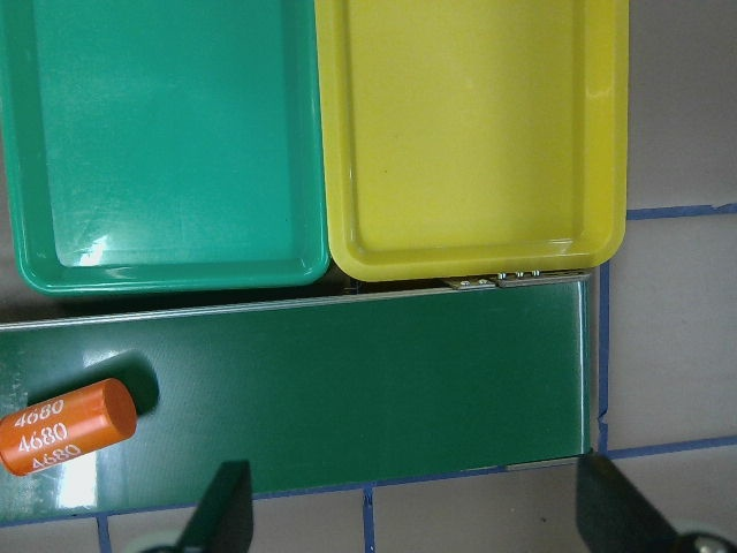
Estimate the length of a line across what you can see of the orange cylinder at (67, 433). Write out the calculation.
True span ≈ 4.6 cm
Endpoints: (54, 397), (76, 457)
Apparent span = √((76 - 54)² + (457 - 397)²) = 64 px
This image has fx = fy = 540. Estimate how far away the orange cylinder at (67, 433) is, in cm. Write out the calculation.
Depth = focal length × true span / apparent span = 540 × 4.6 / 64 = 38.8 cm
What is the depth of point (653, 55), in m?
0.48
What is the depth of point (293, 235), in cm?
47.0
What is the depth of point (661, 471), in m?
0.54
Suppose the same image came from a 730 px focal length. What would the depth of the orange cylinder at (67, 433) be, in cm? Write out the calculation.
Depth = focal length × true span / apparent span = 730 × 4.6 / 64 = 52.5 cm
